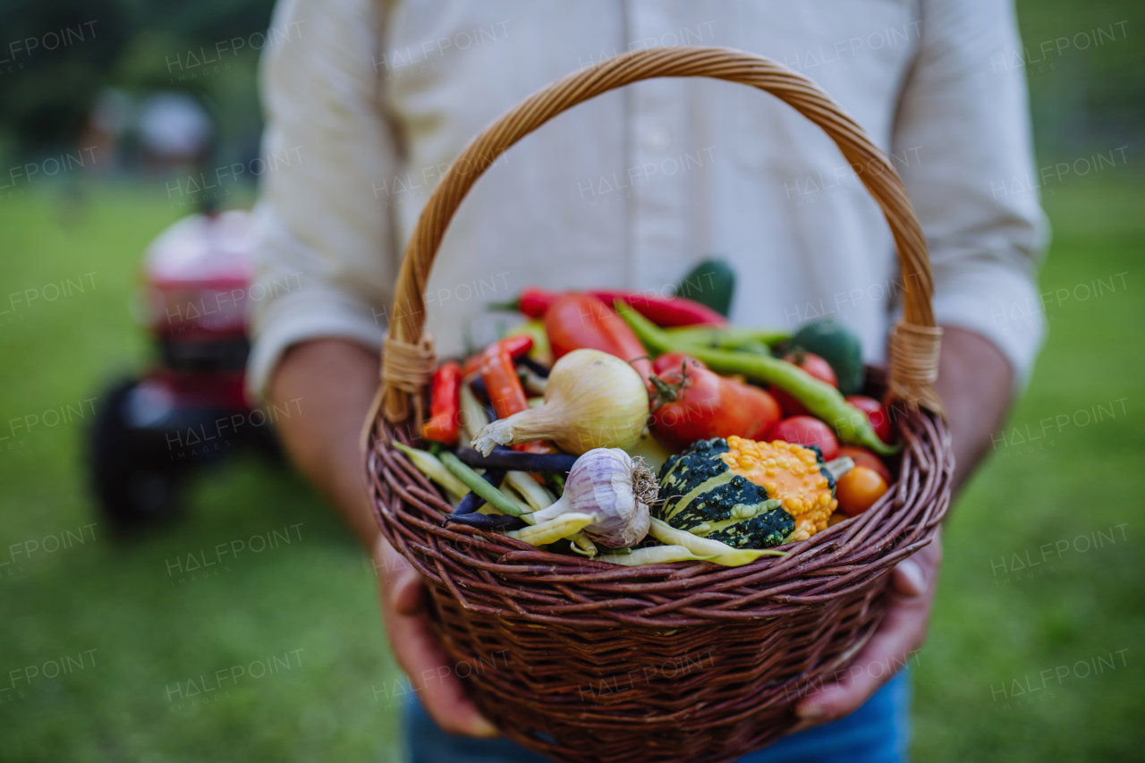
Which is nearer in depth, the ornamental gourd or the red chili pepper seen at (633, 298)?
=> ornamental gourd
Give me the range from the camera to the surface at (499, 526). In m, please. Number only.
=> 0.492
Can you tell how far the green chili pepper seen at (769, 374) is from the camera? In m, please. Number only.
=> 0.589
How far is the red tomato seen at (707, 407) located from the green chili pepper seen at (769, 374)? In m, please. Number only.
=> 0.065
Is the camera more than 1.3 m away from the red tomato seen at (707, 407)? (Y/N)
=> N
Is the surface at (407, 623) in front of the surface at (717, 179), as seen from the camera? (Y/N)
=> Y
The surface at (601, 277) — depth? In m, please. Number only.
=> 0.697
